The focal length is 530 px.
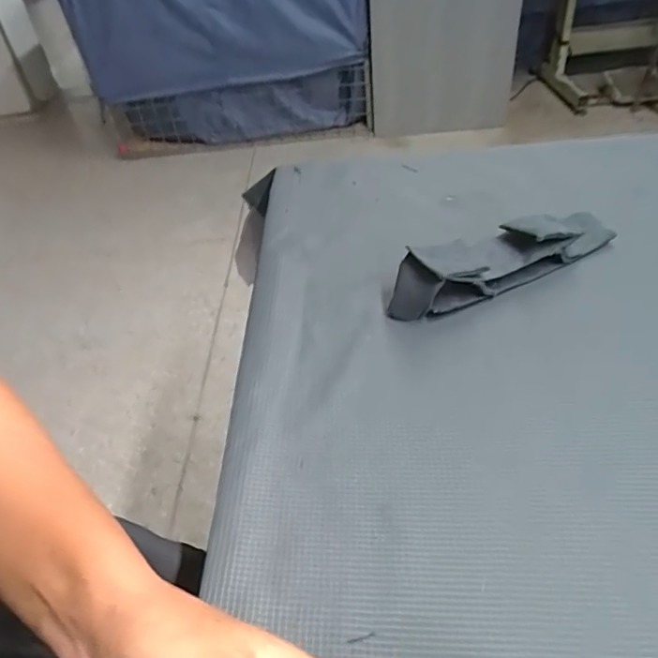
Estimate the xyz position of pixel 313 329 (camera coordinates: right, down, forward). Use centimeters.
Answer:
(-1.2, 0.0, 42.2)

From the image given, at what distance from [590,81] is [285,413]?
8.864ft

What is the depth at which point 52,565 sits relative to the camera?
209mm

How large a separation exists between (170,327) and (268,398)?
5.217ft

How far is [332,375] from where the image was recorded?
37.7 centimetres

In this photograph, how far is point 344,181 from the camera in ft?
1.907

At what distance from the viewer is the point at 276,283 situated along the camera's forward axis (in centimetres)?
47.9

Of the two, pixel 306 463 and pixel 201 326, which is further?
pixel 201 326

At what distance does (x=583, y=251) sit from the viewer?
43.2cm

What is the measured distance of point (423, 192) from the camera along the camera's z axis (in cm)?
54.1

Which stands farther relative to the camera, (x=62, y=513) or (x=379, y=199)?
(x=379, y=199)

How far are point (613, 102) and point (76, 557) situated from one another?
101.03 inches

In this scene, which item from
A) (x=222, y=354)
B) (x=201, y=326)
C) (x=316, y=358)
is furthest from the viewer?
(x=201, y=326)

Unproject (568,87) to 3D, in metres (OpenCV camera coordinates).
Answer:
(1.069, -1.077, 2.385)

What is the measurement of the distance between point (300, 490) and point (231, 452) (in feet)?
0.164

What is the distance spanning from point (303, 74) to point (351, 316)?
2.488 metres

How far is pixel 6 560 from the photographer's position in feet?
0.719

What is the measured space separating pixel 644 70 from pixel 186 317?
2.003 meters

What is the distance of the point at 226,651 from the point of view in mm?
169

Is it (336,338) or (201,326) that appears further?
(201,326)

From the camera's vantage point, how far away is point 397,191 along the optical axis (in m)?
0.554

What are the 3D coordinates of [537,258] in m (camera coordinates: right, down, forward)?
(0.162, -0.055, 0.415)

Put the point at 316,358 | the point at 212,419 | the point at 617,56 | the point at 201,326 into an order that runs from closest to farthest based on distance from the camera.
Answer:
1. the point at 316,358
2. the point at 212,419
3. the point at 201,326
4. the point at 617,56
